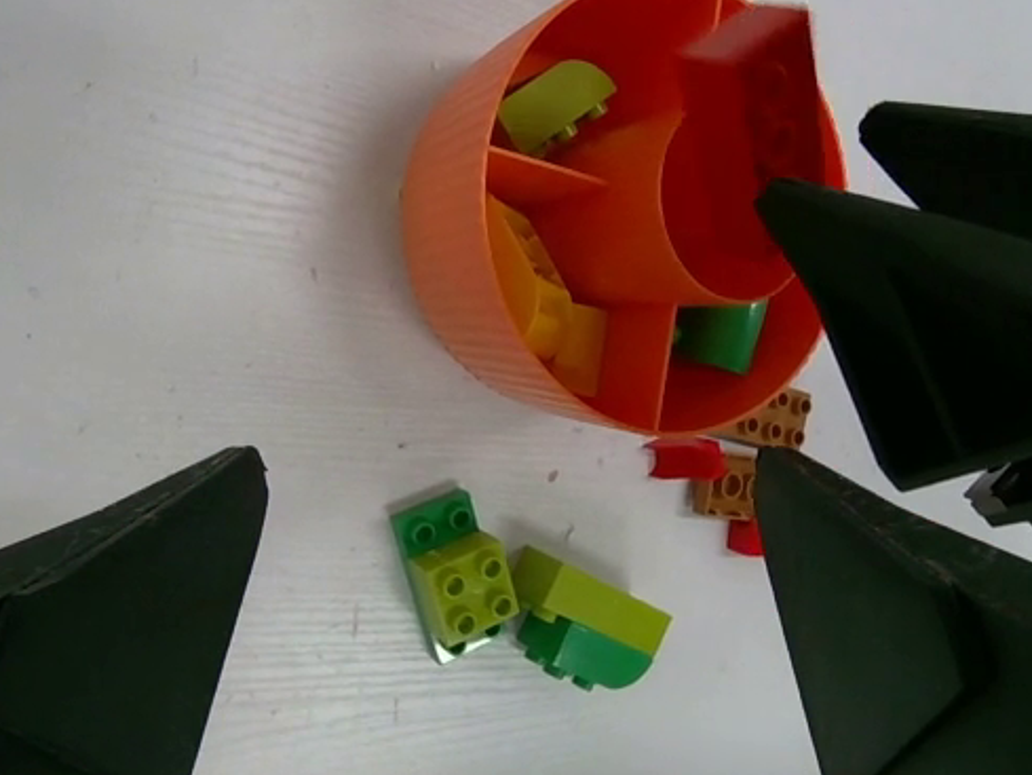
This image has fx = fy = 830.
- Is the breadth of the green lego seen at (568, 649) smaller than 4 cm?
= Yes.
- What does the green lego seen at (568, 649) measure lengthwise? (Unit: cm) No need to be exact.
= 5
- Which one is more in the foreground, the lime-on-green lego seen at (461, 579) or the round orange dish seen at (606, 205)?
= round orange dish
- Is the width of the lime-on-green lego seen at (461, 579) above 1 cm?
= Yes.
